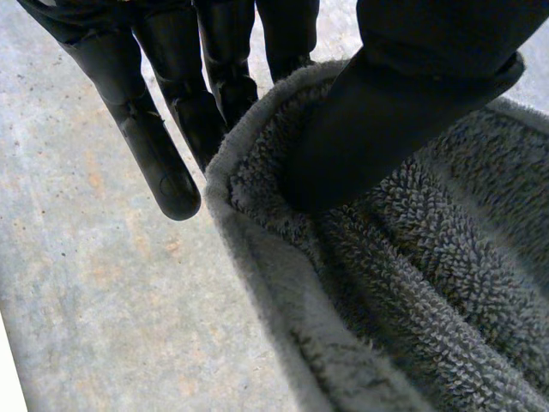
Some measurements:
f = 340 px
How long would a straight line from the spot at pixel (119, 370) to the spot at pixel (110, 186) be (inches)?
My estimate is 13.9 inches.

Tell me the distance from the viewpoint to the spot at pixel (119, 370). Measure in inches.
24.5 inches, roughly.

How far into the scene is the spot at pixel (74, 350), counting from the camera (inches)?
Around 24.2 inches.

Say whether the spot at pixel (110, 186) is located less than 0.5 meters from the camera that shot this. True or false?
false

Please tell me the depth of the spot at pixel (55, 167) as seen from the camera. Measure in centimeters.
Approximately 66.7 centimeters.

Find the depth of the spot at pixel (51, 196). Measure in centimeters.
65.7 centimeters from the camera.

